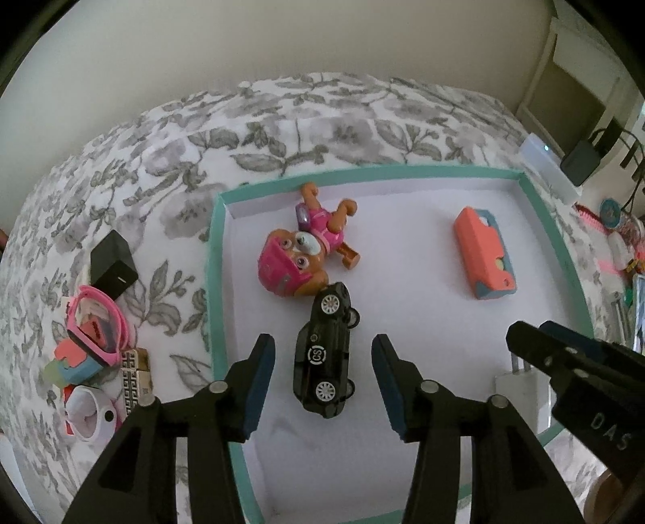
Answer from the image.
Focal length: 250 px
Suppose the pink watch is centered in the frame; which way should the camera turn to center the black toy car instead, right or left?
right
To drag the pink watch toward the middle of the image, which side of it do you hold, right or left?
right
